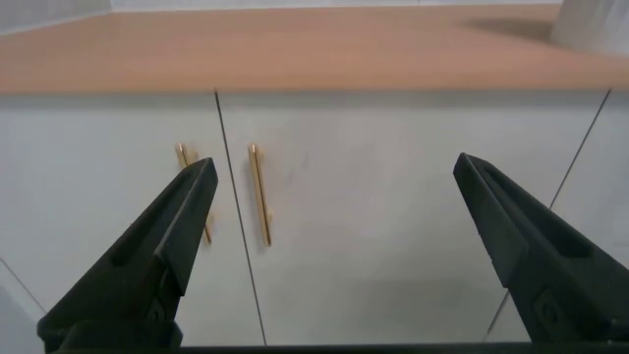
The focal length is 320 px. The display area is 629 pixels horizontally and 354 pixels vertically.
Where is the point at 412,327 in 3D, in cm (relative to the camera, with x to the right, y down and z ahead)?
(18.7, 27.6, 59.2)

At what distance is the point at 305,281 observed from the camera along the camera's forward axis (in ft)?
1.71

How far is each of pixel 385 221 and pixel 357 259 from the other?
85mm

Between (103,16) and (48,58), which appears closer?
(48,58)

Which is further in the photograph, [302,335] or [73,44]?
[302,335]

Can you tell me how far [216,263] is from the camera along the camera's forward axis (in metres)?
0.50

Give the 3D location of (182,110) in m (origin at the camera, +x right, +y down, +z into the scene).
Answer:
(-0.141, -0.075, 0.346)

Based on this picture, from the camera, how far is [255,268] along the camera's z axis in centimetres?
50.6

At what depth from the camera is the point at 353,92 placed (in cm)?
32.9

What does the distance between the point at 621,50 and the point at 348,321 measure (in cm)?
53.6

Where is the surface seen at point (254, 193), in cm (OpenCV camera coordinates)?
(-7.5, 1.7, 41.5)

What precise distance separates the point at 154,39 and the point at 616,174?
2.125ft

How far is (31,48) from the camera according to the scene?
455mm

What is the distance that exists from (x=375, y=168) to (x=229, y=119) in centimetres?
17.8

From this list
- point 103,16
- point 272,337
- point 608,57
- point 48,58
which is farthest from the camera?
point 103,16

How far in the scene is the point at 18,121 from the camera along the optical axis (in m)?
0.36

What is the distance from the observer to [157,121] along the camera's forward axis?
35.6 cm

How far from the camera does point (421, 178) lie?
39.1 centimetres

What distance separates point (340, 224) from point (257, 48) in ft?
0.84

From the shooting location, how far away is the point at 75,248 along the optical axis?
494mm

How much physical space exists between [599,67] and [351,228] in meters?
0.32

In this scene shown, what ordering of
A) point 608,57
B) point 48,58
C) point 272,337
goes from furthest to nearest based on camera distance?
point 272,337
point 48,58
point 608,57

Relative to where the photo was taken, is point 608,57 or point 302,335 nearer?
point 608,57
